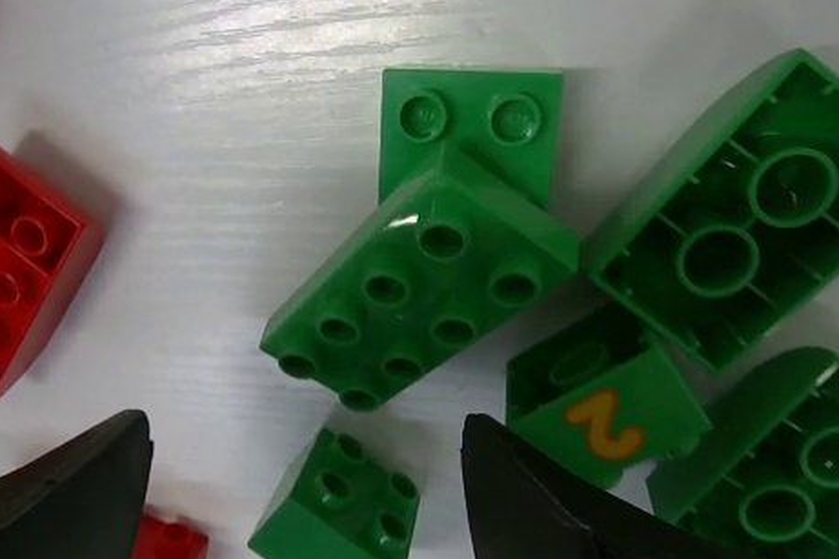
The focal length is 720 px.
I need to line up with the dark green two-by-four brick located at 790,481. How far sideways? 9.5 cm right.
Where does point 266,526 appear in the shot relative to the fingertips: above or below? Below.
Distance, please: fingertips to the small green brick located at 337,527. 2.4 cm.
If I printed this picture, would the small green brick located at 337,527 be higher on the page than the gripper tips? No.
